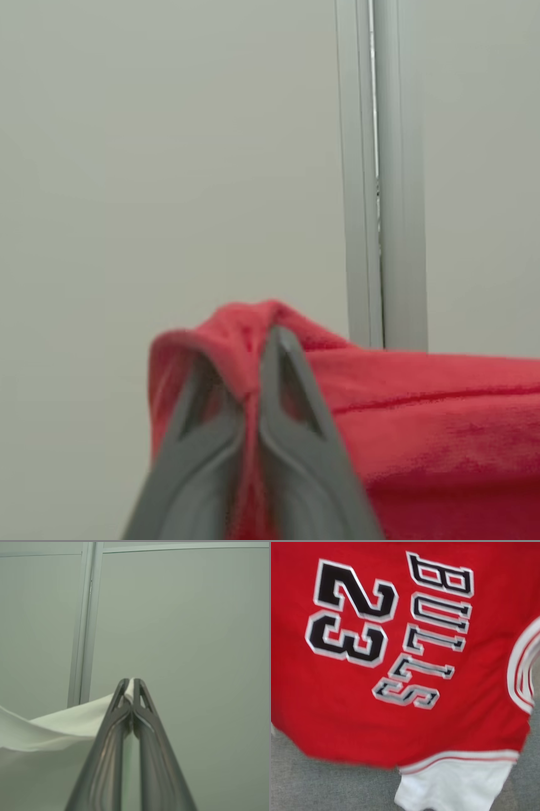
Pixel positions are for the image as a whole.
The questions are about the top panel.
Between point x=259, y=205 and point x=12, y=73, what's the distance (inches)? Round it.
9 inches.
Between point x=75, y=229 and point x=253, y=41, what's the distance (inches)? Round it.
9 inches.
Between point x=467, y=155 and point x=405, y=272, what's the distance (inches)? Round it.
5 inches.
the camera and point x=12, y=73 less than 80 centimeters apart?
Yes.
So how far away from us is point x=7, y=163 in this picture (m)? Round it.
0.51 meters.
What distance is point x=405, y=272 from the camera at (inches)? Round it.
22 inches.
